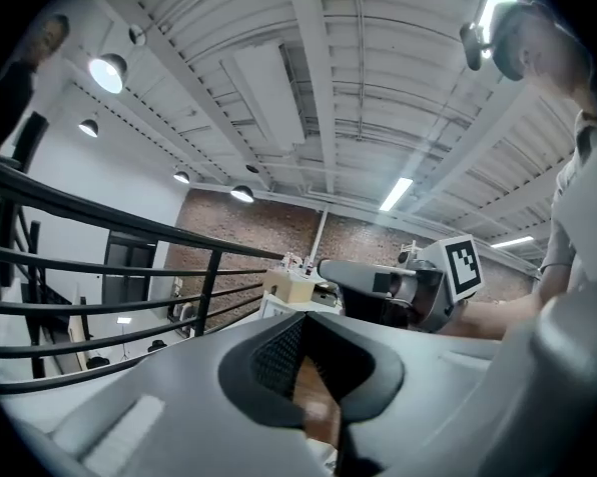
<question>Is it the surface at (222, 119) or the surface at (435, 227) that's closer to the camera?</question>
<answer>surface at (222, 119)</answer>
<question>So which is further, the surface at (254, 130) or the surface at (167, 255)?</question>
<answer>surface at (167, 255)</answer>
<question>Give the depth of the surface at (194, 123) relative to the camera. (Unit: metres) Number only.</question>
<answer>2.43</answer>
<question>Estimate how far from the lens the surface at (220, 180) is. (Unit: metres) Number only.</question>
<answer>4.81</answer>
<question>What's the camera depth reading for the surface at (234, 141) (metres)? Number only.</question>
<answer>2.60</answer>
